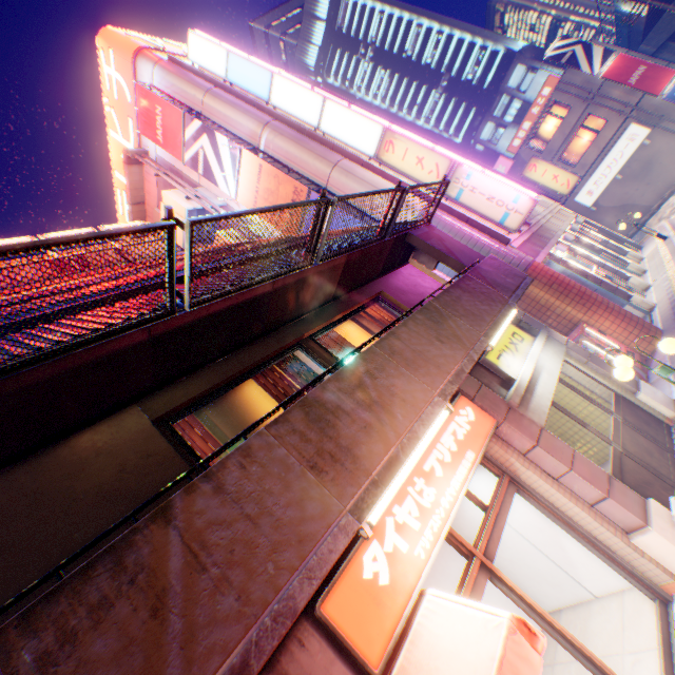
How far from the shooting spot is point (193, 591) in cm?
222

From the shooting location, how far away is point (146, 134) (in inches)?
800

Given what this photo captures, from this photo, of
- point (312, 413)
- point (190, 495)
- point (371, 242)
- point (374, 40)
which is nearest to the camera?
point (190, 495)

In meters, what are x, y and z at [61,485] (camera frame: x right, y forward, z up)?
(-2.90, 3.55, -1.56)

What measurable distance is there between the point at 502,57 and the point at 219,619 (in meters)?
70.0

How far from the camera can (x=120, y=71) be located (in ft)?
68.0

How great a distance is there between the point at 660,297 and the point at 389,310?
38.4 feet

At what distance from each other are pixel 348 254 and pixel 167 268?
3.91 metres

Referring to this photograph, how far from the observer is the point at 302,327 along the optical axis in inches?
258

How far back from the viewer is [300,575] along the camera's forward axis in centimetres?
248

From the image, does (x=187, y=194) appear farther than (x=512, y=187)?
Yes

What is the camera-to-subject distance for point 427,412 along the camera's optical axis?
4.06m

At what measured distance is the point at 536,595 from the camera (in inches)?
275

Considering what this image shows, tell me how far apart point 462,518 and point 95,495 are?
22.7 ft

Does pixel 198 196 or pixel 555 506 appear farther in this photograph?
pixel 198 196

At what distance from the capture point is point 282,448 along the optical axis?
314 cm

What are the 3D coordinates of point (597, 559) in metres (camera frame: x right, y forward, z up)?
(4.50, 5.85, -3.85)

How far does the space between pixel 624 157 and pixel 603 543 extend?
33.7m

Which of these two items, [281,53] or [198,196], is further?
[281,53]

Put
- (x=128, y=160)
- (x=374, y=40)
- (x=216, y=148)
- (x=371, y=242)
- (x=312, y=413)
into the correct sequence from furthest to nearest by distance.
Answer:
(x=374, y=40) → (x=128, y=160) → (x=216, y=148) → (x=371, y=242) → (x=312, y=413)

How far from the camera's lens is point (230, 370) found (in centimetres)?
529

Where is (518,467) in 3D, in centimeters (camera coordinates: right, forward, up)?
(304, 567, -219)

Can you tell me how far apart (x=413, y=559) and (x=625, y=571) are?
395 centimetres
